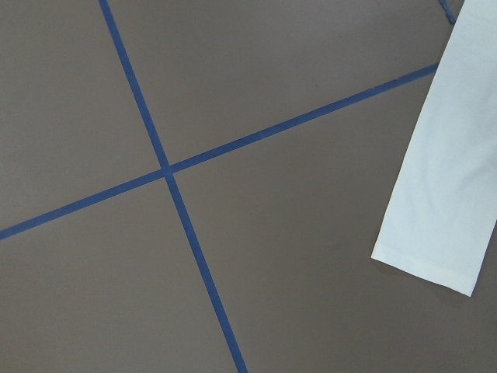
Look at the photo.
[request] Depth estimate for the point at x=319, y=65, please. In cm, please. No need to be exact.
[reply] The point at x=319, y=65 sits about 45 cm away.
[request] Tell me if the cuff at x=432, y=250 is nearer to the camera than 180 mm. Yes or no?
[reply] No.
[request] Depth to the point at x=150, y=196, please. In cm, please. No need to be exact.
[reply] 42 cm, roughly.
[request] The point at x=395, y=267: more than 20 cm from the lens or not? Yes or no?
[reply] Yes.
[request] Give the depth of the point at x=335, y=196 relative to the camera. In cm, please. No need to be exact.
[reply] The point at x=335, y=196 sits about 42 cm away.
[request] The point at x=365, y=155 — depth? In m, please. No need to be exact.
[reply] Estimated at 0.43 m.
